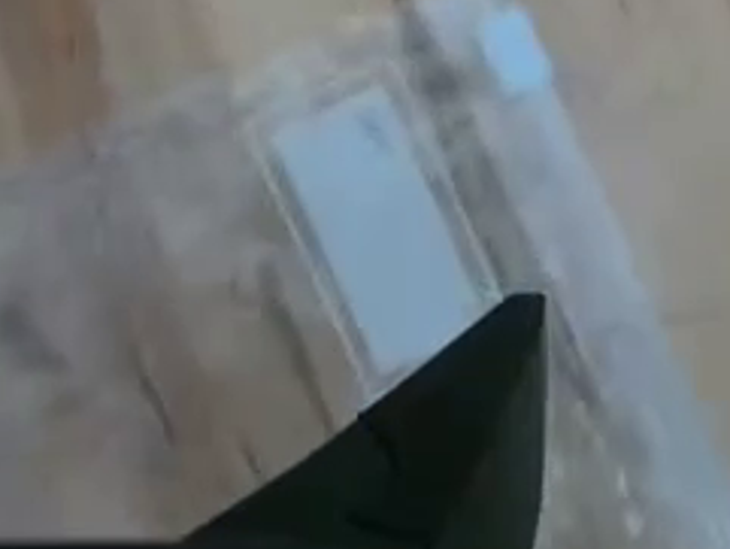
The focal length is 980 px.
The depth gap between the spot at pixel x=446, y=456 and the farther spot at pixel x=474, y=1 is 4 inches.
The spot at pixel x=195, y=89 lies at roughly 7 inches from the camera.
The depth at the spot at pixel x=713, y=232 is 7 inches.
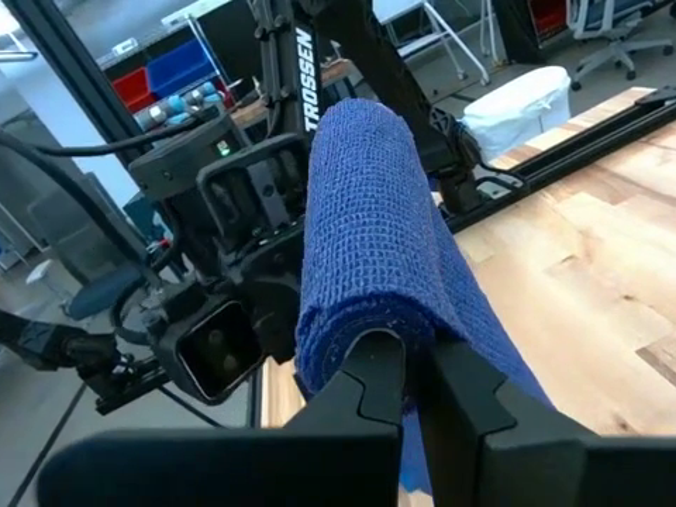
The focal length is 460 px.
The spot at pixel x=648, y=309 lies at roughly 15 inches from the camera.
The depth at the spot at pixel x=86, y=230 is 112 inches.
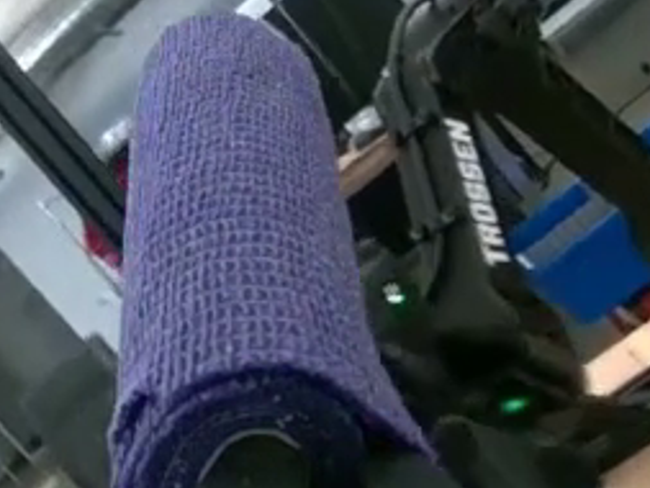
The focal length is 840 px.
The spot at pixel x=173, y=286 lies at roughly 4 inches from the camera.
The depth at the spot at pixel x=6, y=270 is 177 inches.
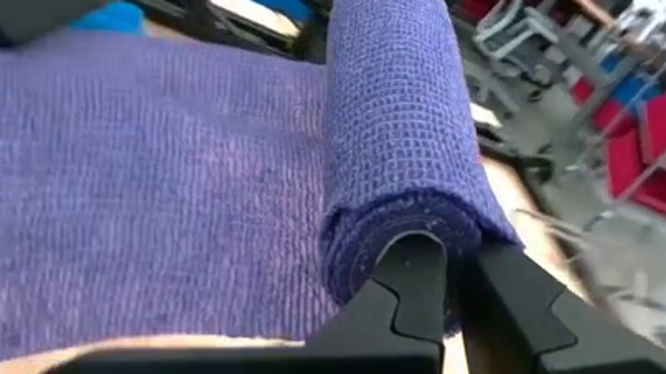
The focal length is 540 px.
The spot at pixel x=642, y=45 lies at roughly 119 inches from the camera.
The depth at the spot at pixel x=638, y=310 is 101 inches.
